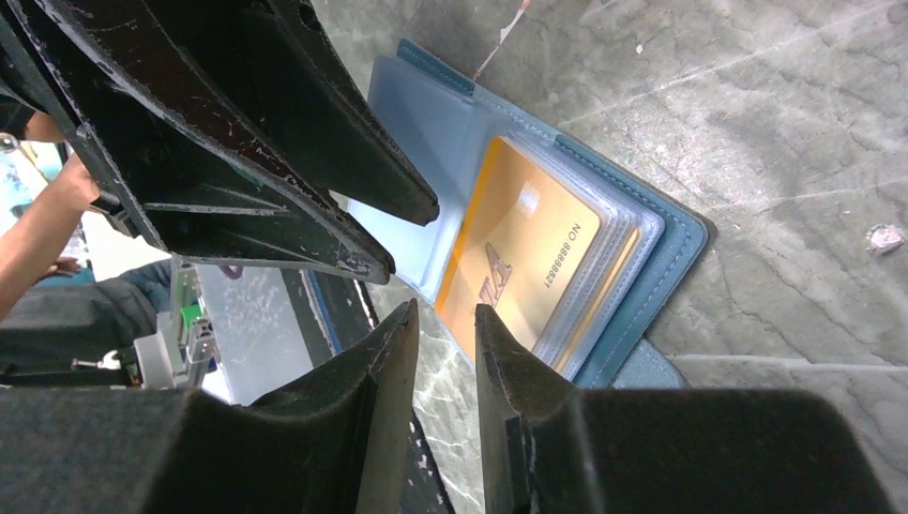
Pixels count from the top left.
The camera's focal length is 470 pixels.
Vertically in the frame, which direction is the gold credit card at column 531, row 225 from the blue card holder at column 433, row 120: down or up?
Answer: down
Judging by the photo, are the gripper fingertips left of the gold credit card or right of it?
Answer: left
